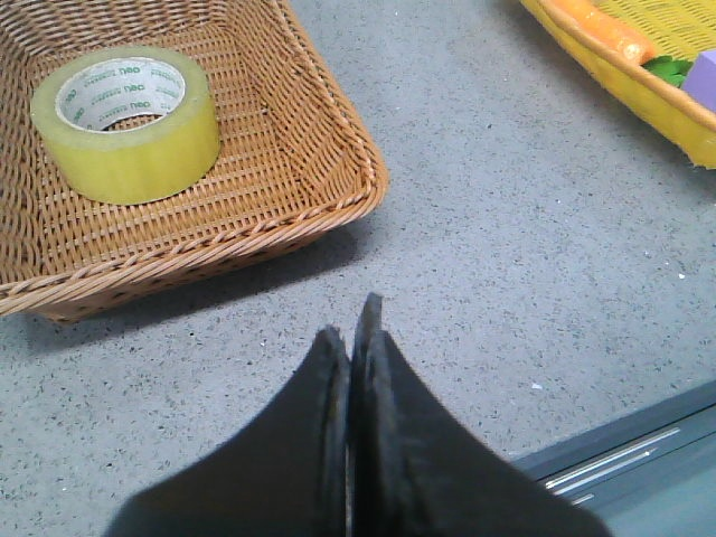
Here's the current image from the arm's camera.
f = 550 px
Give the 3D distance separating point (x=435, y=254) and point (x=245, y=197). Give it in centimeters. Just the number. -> 13.5
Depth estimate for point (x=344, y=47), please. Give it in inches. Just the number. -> 20.6
